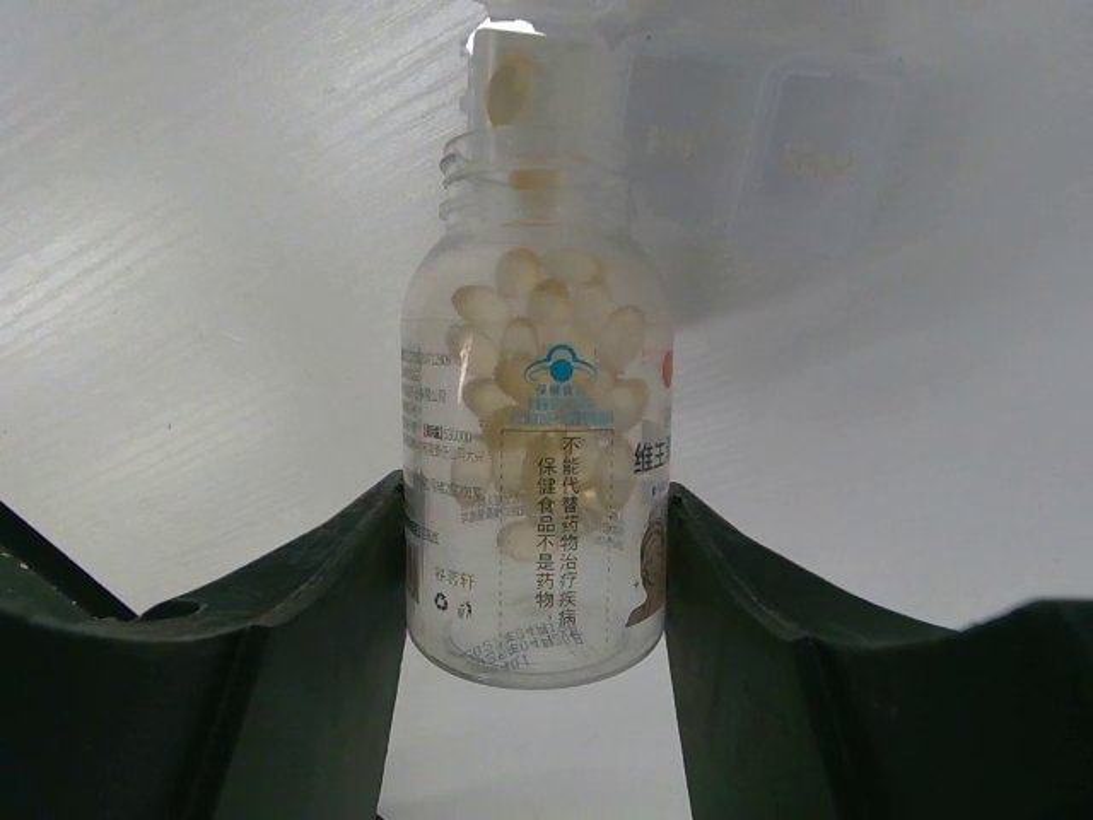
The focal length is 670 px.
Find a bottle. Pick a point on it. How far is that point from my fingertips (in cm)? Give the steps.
Where the fingertips would meet: pixel (536, 490), depth ≈ 14.9 cm
Bottle: pixel (537, 325), depth ≈ 10.6 cm
Forward = object depth - fingertip depth = 10.6 - 14.9 = -4.3 cm
Right of the fingertips ≈ 0.1 cm
Down from the fingertips ≈ -3.1 cm
Straight-line distance = sqrt(forward^2 + right^2 + down^2) = sqrt((-4.3)^2 + 0.1^2 + (-3.1)^2) = 5.3 cm
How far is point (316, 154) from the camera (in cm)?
16.0
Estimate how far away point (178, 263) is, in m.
0.179
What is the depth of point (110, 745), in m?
0.052
